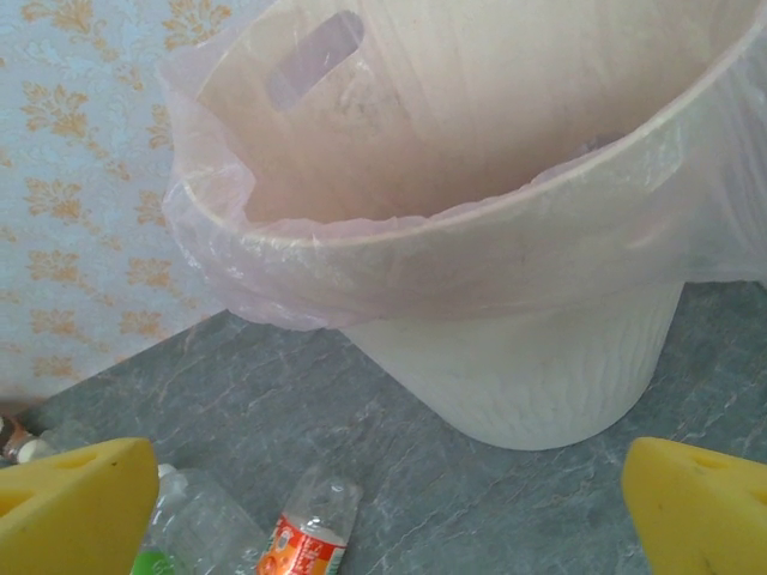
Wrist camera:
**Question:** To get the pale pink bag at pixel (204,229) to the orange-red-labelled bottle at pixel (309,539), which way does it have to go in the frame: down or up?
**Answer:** down

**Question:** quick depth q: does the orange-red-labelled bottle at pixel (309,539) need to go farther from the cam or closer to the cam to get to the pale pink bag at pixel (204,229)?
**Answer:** closer

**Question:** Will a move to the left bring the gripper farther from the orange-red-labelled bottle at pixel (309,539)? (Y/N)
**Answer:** N

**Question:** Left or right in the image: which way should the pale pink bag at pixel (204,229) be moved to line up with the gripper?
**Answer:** right

